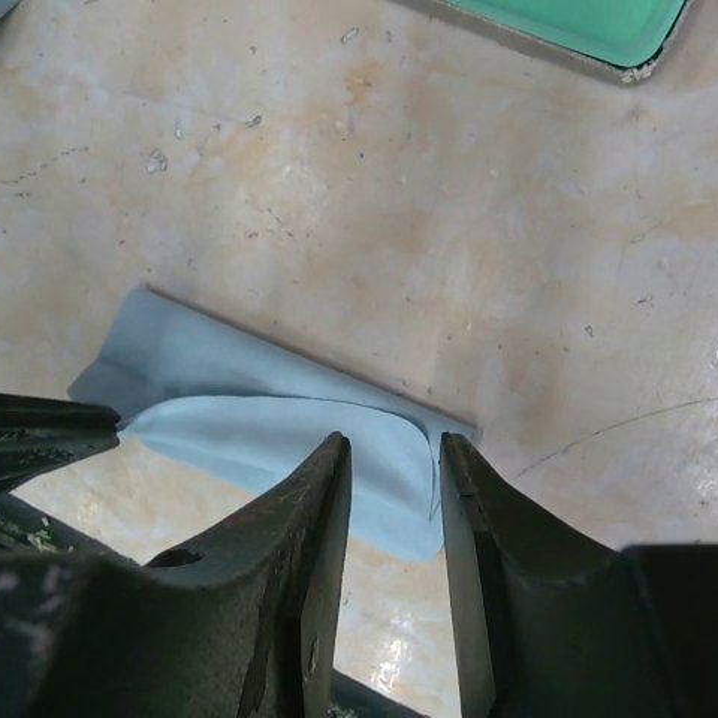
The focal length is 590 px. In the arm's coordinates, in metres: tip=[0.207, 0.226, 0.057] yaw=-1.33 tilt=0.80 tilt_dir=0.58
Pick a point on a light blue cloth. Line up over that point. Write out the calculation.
Light blue cloth: at (211, 395)
Going straight down, the gripper lands at: (446, 407)
Error right in the image ≈ -0.085 m
Error up in the image ≈ 0.000 m
Image right, in the arm's axes = (cos(yaw), sin(yaw)) = (cos(-1.33), sin(-1.33)) = (0.238, -0.971)
Image up, in the arm's axes = (-sin(yaw), cos(yaw)) = (0.971, 0.238)
Move = error right * image right + error up * image up = -0.085 * (0.238, -0.971) + 0.000 * (0.971, 0.238) = (-0.020, 0.083) m
Goal = tip + move = (0.207, 0.226) + (-0.020, 0.083) = (0.187, 0.309) m
Distance to move = sqrt((-0.020)^2 + 0.083^2) = 0.085 m
Lined up already (within 0.02 m)? 0.085 >= 0.02, so no
